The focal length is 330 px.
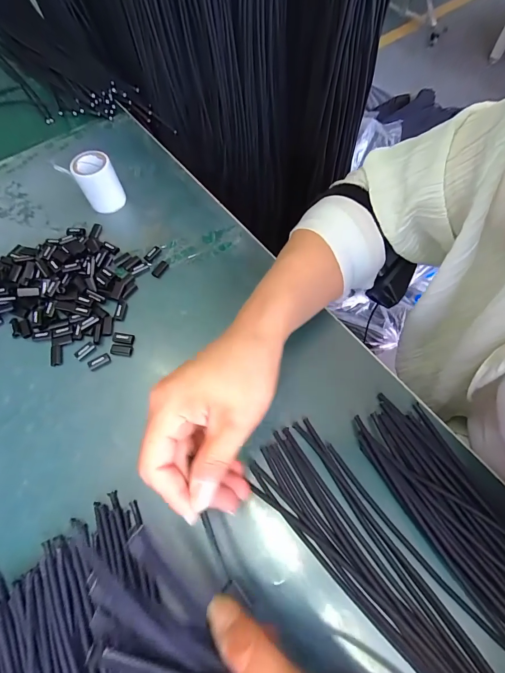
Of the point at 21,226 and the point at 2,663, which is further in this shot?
the point at 21,226

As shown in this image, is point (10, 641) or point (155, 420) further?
point (10, 641)

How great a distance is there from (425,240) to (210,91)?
0.355 m

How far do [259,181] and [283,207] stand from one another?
67mm

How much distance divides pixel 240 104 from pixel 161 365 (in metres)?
0.382

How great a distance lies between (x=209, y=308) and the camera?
0.342 meters

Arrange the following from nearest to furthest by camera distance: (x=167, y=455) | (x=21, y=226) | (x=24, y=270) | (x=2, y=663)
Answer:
(x=167, y=455), (x=2, y=663), (x=24, y=270), (x=21, y=226)

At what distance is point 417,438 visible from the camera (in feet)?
0.886

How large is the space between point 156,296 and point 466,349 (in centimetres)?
28.6

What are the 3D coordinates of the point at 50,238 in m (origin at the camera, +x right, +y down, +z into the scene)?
(-0.232, -0.113, 0.383)

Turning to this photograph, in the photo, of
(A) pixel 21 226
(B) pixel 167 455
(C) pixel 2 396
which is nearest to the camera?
(B) pixel 167 455

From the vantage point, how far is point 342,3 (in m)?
0.377

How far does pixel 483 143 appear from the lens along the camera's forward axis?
20.9 centimetres

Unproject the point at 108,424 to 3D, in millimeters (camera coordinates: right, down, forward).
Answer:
(-129, 79, 298)

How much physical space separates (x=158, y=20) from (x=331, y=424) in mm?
486

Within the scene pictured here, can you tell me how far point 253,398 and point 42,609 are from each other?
0.211 meters

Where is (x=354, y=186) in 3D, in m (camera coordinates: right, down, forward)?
(0.091, -0.134, 0.296)

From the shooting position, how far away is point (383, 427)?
274 millimetres

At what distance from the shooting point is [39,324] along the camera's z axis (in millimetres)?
328

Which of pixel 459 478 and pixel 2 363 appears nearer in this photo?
pixel 459 478

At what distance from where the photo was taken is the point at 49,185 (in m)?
0.422

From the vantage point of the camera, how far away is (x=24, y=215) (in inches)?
15.99

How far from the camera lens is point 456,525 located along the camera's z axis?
0.780 feet
